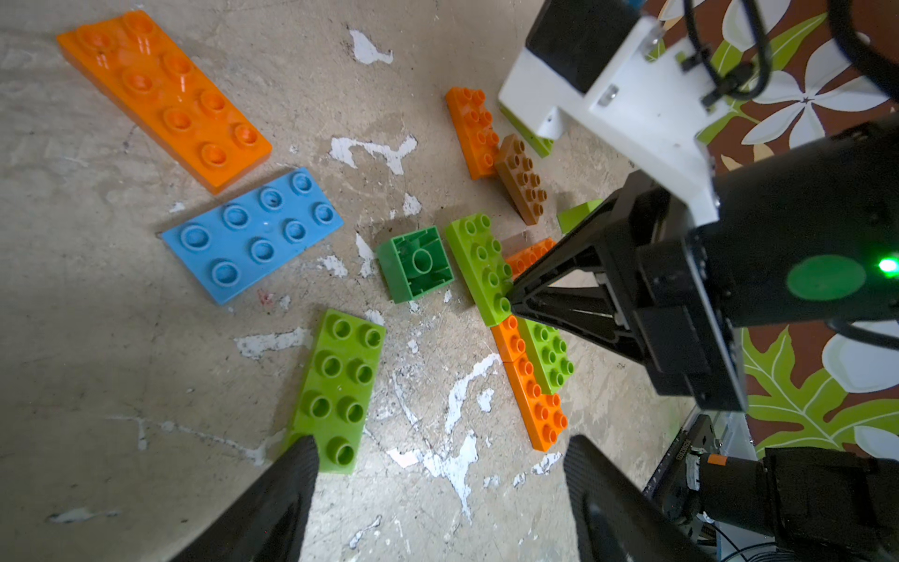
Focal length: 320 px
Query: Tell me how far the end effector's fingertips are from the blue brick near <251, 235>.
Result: 11.2 centimetres.
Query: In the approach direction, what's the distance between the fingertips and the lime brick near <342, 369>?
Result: 4.9 centimetres.
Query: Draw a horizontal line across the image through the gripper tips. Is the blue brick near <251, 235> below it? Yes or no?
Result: No.
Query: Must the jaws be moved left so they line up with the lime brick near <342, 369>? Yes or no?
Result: Yes.
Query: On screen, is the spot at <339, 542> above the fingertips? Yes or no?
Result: No.
